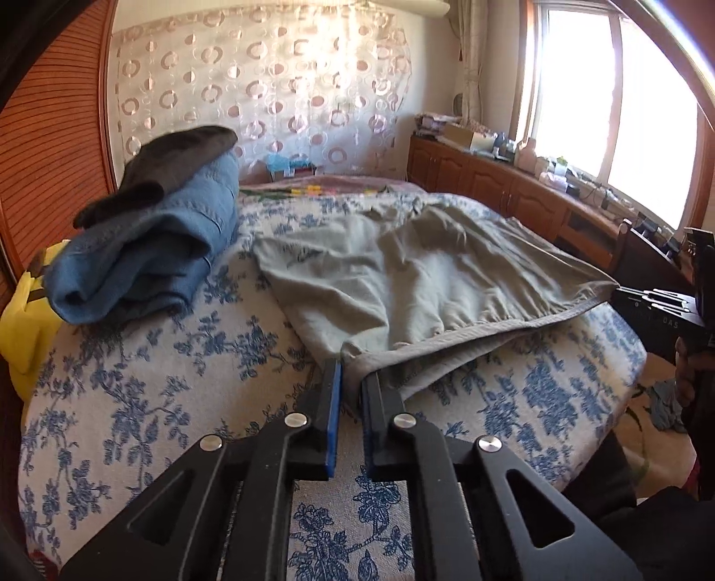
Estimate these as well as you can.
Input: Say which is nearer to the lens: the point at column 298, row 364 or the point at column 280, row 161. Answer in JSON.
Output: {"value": "point at column 298, row 364"}
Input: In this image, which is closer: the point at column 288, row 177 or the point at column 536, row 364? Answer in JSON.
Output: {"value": "point at column 536, row 364"}
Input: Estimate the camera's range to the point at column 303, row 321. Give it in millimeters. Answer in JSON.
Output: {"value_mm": 202}
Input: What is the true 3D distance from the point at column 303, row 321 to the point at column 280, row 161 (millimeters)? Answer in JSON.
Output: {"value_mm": 1944}
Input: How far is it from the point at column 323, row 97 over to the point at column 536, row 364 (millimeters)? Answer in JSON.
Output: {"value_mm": 2135}
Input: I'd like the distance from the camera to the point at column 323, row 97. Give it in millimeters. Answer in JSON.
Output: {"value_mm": 1623}
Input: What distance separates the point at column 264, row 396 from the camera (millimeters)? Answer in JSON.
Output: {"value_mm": 160}
